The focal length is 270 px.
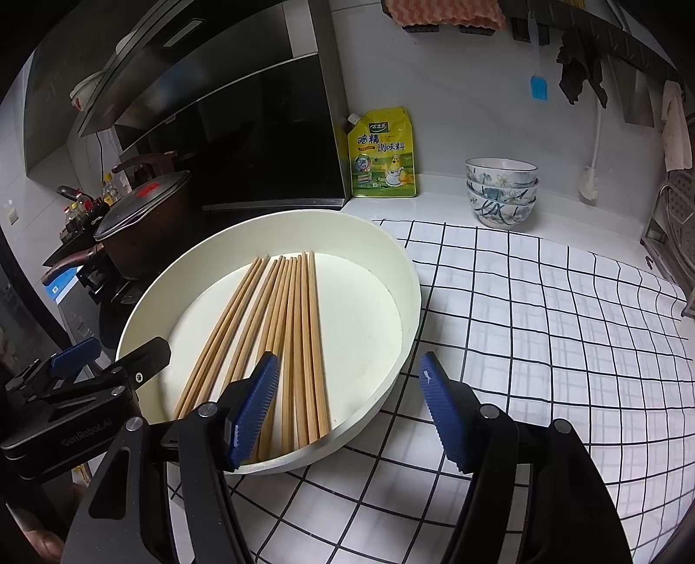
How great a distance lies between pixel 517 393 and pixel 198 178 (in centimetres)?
78.4

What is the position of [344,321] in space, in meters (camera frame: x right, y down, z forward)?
(-0.004, 0.024, 0.249)

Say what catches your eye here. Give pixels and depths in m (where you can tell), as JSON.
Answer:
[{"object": "checked cloth", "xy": [543, 312], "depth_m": 0.243}, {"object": "chopsticks", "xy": [286, 329], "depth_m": 0.246}, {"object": "metal rack", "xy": [673, 234]}]

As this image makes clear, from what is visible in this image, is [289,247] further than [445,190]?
No

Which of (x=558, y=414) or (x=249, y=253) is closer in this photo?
(x=558, y=414)

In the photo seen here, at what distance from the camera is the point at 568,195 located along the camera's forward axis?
1.167ft

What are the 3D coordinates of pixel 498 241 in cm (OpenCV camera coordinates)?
(20.4, -7.5, 31.9)

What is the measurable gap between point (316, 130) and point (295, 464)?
1.572 feet

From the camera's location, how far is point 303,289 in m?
0.282

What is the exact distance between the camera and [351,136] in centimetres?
44.8

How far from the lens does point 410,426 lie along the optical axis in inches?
7.48

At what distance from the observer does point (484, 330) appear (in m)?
0.243

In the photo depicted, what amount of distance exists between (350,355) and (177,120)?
697 millimetres

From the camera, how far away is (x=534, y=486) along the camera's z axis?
1.89 inches

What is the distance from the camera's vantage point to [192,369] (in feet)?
0.750

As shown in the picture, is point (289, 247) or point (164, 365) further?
point (289, 247)

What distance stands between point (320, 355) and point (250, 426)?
0.149m

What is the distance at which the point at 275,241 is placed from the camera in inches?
13.03
